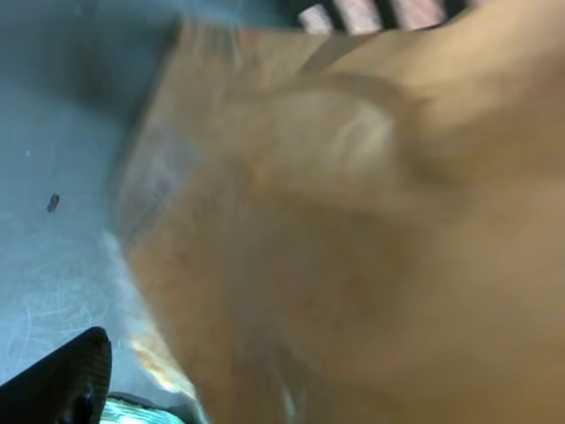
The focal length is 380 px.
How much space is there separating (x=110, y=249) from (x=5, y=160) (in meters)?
0.054

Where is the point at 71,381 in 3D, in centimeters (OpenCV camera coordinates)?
(-3.9, 3.1, 6.7)

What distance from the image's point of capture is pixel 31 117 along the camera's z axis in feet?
0.458

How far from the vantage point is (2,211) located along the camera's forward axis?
0.475 ft

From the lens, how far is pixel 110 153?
15.6cm

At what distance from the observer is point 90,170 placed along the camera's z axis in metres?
0.154

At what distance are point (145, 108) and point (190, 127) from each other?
2.0 cm

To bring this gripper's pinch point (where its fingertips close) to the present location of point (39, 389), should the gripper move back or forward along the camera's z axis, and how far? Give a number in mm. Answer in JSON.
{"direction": "back", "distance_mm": 34}

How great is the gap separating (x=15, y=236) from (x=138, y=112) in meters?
0.072

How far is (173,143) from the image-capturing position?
0.527ft

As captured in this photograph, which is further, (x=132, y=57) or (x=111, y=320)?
(x=111, y=320)

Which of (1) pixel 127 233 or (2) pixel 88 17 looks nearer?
(2) pixel 88 17

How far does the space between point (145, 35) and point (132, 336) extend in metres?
0.135

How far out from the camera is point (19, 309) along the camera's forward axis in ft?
0.519

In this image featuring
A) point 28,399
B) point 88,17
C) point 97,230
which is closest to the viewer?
point 28,399

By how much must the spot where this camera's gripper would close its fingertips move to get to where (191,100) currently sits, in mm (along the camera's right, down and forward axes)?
(-30, -81, 63)

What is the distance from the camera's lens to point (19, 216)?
148mm

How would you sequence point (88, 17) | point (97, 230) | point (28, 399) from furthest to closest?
point (97, 230)
point (88, 17)
point (28, 399)

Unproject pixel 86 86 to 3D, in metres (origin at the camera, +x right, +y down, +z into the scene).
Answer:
(-0.077, -0.049, 0.145)

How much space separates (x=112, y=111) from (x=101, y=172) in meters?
0.026

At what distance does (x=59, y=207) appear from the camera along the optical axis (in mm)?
153

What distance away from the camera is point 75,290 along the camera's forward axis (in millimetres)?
166

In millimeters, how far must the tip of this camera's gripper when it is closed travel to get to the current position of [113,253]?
101

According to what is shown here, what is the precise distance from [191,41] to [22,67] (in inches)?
2.53

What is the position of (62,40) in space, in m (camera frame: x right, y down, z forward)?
(-0.083, -0.064, 0.137)

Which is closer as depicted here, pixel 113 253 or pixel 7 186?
pixel 7 186
